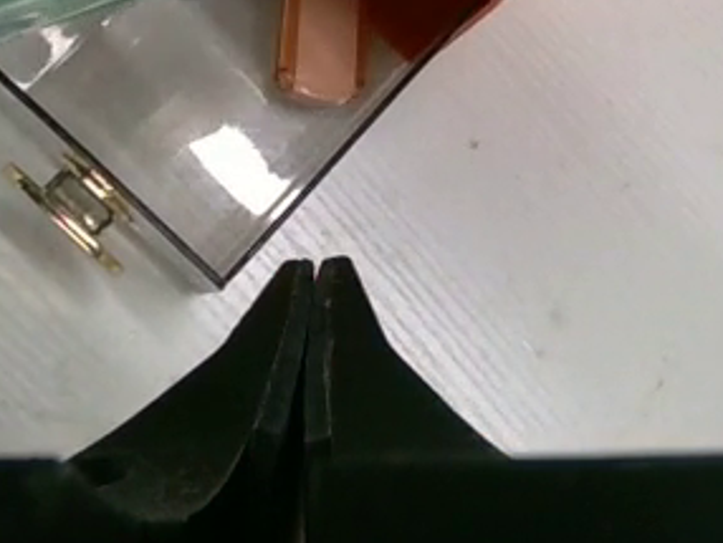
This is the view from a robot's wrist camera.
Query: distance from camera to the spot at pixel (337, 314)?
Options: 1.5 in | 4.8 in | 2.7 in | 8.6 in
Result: 4.8 in
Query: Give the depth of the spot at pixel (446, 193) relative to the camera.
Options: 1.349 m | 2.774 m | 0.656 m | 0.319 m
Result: 0.319 m
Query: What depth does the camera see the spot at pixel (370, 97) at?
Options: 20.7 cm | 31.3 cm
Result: 31.3 cm
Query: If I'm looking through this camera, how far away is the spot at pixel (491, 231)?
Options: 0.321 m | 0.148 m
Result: 0.321 m
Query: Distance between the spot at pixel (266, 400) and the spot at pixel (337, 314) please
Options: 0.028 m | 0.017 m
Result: 0.028 m
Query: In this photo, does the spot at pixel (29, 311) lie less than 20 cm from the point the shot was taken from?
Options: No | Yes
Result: No
